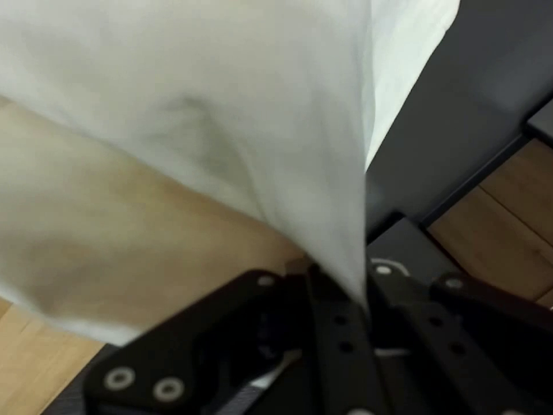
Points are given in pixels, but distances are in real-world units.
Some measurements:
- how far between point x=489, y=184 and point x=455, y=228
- About 0.26 m
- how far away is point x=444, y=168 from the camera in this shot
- About 2.02 m
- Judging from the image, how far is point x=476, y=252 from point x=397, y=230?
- About 0.36 m
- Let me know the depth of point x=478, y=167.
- About 2.14 m
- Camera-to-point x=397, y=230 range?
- About 2.12 m
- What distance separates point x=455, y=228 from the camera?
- About 2.12 m
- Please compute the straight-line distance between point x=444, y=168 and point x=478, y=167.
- About 0.25 m
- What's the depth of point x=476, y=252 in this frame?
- About 2.01 m
